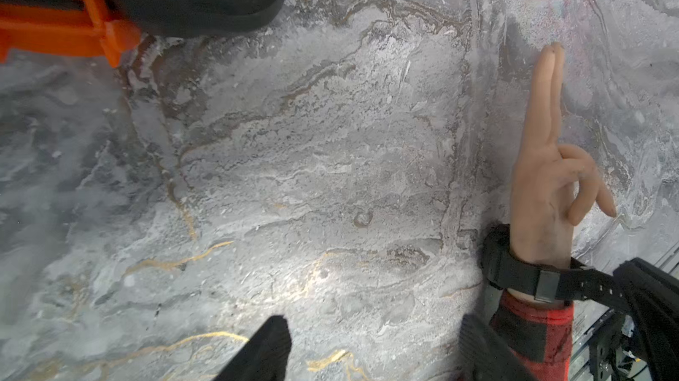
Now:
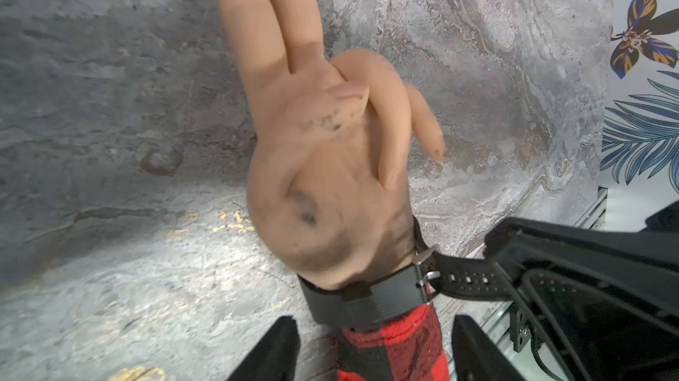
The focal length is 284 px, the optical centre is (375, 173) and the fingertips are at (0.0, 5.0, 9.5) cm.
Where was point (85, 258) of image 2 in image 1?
[325, 278]
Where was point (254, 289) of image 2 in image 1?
[402, 305]
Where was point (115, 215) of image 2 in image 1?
[340, 252]
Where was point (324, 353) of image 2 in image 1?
[441, 358]
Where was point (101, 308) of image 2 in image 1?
[329, 310]
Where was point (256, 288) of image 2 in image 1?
[403, 304]
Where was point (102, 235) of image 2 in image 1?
[334, 264]
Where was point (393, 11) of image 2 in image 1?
[496, 97]
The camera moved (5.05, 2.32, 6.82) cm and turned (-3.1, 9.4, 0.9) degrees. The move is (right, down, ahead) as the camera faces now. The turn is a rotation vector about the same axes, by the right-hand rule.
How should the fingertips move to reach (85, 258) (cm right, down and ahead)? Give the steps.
In image 1: (325, 278)
Lens distortion: small
Without the rotation = (325, 278) rotated by (3.1, -9.4, -0.9) degrees = (278, 266)
Parallax in x = 278 - 85 = 193 px
Pixels from centre = 278 - 375 = -97 px
Depth = (focal length × move right - pixels from centre × move ahead) / parallax = (284 × 5.05 - (-97) × 6.82) / 193 = (1434.2 - (-661.54)) / 193 = 2095.74 / 193 = 10.9 cm
Right of the camera ≈ -11.2 cm
Down from the camera ≈ 3.1 cm
Offset = (right, down, depth) - fingertips = (-11.2, 3.1, 10.9) - (0.0, 5.0, 9.5) = (-11.2, -1.9, 1.4) cm
Between the fingers? no
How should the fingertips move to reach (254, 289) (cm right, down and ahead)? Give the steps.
In image 1: (402, 305)
Lens distortion: small
Without the rotation = (402, 305) rotated by (3.1, -9.4, -0.9) degrees = (357, 286)
Parallax in x = 357 - 254 = 103 px
Pixels from centre = 357 - 375 = -18 px
Depth = (focal length × move right - pixels from centre × move ahead) / parallax = (284 × 5.05 - (-18) × 6.82) / 103 = (1434.2 - (-122.76)) / 103 = 1556.96 / 103 = 15.1 cm
Right of the camera ≈ -6.4 cm
Down from the camera ≈ 5.8 cm
Offset = (right, down, depth) - fingertips = (-6.4, 5.8, 15.1) - (0.0, 5.0, 9.5) = (-6.4, 0.8, 5.6) cm
Between the fingers? no
